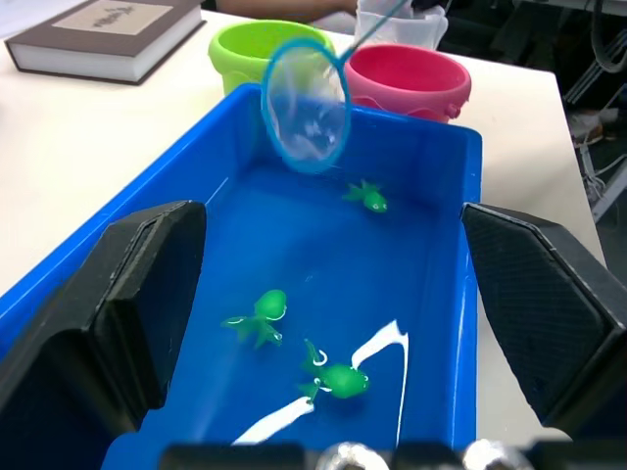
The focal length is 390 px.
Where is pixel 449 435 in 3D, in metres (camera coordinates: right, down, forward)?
(0.045, 0.067, 0.126)

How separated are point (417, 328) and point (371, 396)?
0.050m

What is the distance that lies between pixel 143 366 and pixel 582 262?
0.075m

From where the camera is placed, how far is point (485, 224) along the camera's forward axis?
86 millimetres

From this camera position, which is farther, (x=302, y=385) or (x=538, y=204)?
(x=538, y=204)

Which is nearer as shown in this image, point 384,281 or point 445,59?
point 384,281

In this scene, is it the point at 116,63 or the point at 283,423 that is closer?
the point at 283,423

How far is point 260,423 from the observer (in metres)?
0.189

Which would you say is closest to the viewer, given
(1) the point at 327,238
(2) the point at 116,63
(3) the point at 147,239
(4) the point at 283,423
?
(3) the point at 147,239

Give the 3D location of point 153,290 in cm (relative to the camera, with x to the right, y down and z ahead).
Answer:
(-2.6, 0.9, 6.3)

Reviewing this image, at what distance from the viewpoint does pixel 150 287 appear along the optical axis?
6.2 centimetres

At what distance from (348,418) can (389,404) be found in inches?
0.89

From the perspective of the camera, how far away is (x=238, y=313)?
0.746 ft

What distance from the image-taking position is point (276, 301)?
222 mm

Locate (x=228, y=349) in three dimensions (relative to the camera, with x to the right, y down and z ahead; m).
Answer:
(-0.047, 0.064, 0.213)

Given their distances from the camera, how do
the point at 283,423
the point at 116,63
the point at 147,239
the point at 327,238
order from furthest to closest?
the point at 116,63, the point at 327,238, the point at 283,423, the point at 147,239

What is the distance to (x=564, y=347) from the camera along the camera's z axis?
62 mm

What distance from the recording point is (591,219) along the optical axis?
349mm

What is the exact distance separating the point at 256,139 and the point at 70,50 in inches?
12.87

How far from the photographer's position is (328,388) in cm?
19.7

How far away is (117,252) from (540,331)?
0.244ft

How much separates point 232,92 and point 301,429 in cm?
23.0

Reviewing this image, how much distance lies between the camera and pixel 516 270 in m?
0.074
